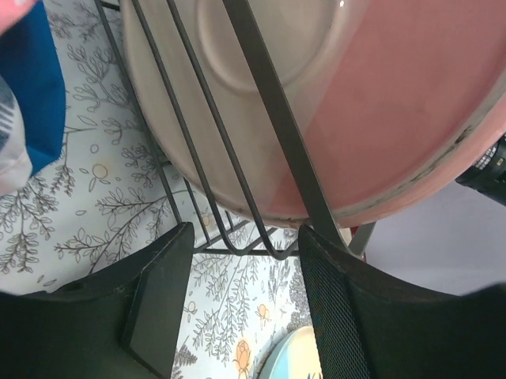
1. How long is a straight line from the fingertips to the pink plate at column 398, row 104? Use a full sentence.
The Euclidean distance from the gripper fingertips to the pink plate is 8.4 cm.
